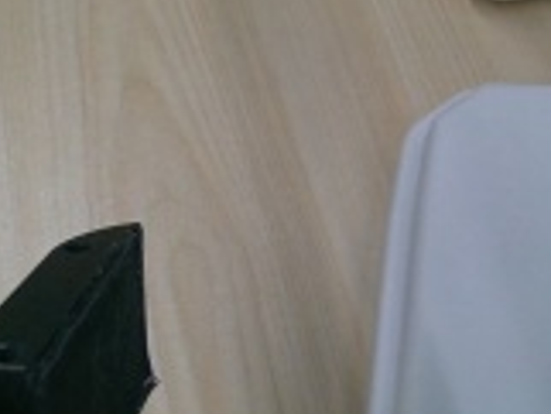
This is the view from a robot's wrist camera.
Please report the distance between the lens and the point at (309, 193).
7.6 inches

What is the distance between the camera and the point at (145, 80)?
8.3 inches

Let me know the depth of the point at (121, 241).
3.7 inches

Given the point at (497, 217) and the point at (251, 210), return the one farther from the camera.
The point at (251, 210)

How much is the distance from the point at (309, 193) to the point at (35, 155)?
2.9 inches

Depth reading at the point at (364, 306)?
7.0 inches

